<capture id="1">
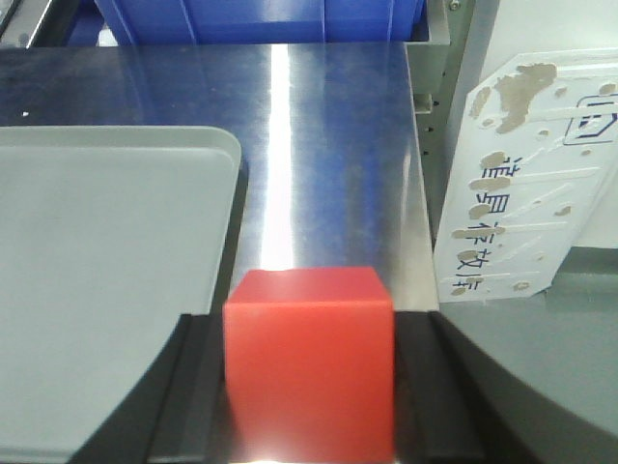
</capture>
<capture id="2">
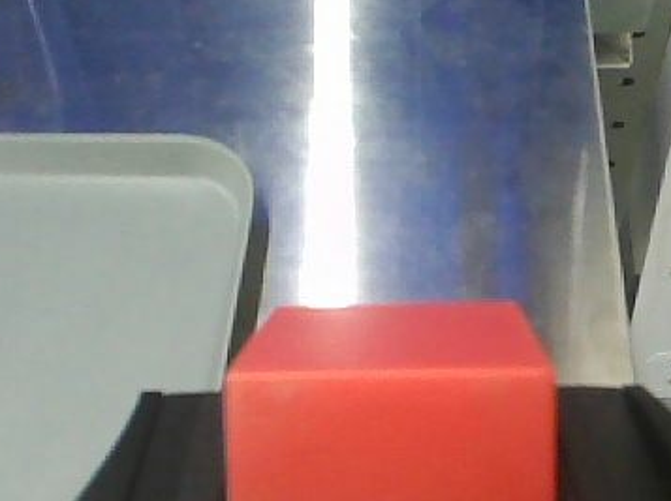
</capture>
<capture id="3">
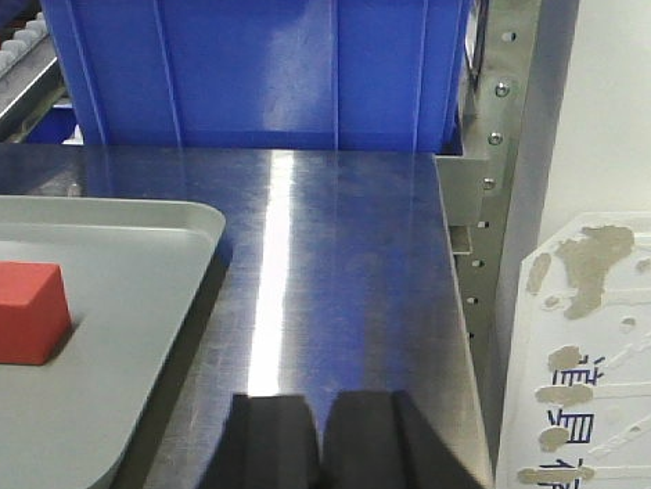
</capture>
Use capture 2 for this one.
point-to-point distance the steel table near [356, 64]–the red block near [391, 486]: 0.340 m
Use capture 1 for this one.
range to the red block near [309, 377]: 0.094 m
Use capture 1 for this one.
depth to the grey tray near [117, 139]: 0.387 m
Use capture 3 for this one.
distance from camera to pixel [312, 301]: 0.377 m
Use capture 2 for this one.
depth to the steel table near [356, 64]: 0.416 m
